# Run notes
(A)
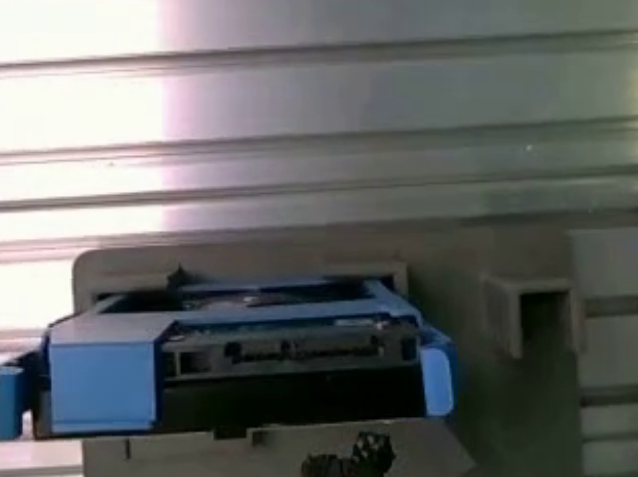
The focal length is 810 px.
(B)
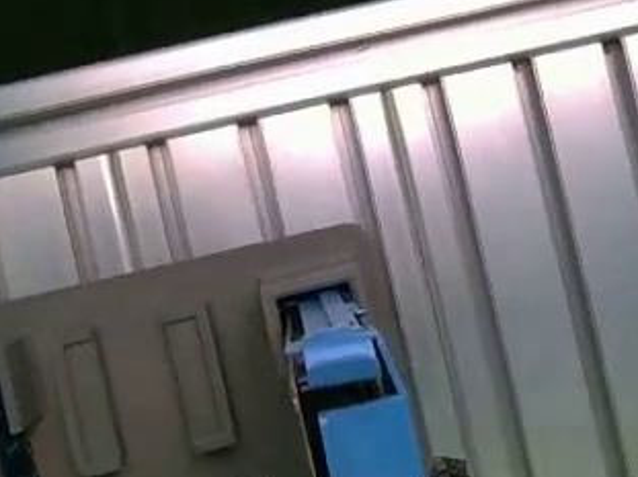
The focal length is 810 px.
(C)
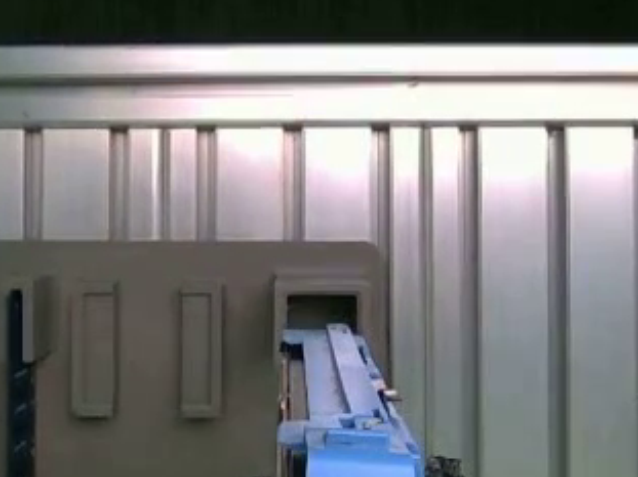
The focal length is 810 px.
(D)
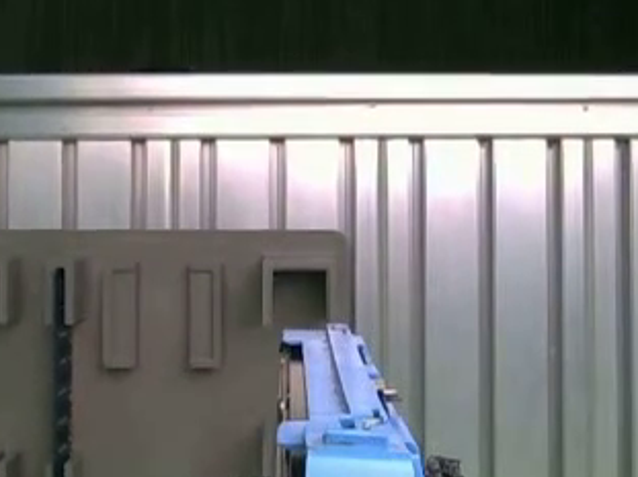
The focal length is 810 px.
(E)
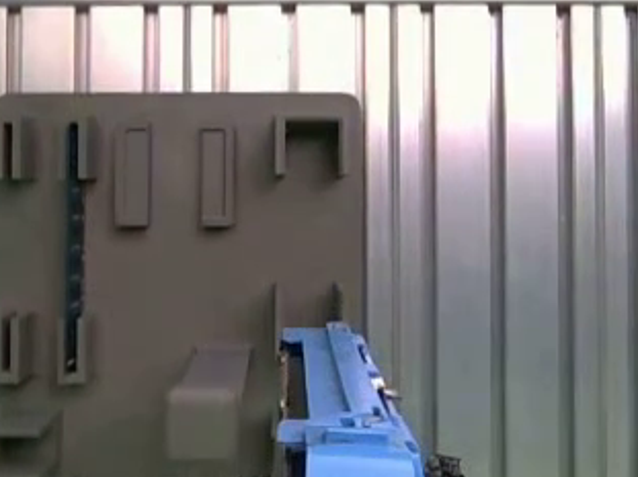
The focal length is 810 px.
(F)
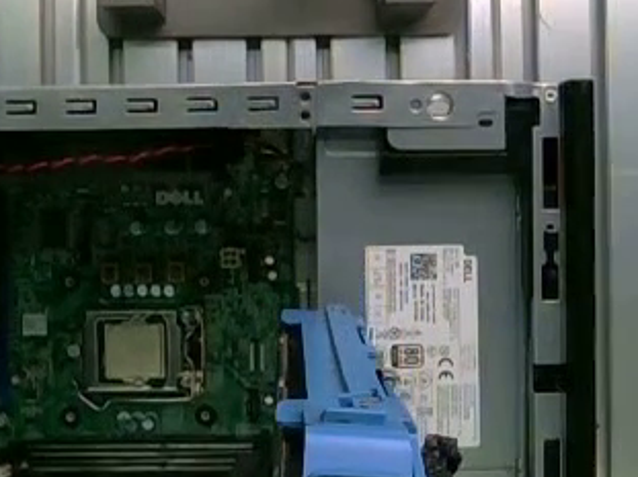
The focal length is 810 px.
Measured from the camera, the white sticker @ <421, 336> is thirty-one centimetres away.
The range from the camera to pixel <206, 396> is forty-five centimetres.
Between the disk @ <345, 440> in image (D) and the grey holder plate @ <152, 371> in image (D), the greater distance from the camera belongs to the grey holder plate.
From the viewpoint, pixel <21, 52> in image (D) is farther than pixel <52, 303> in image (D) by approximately eighty-one centimetres.
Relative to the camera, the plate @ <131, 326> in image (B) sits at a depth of thirty-three centimetres.
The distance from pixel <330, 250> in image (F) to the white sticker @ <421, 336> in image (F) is five centimetres.
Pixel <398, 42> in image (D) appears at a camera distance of one hundred twenty-six centimetres.
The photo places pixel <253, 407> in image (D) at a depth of forty-six centimetres.
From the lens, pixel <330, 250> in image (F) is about thirty-one centimetres away.
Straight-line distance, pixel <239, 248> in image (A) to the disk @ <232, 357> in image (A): fifteen centimetres.
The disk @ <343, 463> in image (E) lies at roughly thirteen centimetres from the camera.
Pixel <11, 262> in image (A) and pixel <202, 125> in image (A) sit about ten centimetres from each other.
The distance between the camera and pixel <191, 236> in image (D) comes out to forty-five centimetres.
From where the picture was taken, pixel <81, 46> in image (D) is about one hundred twenty-four centimetres away.
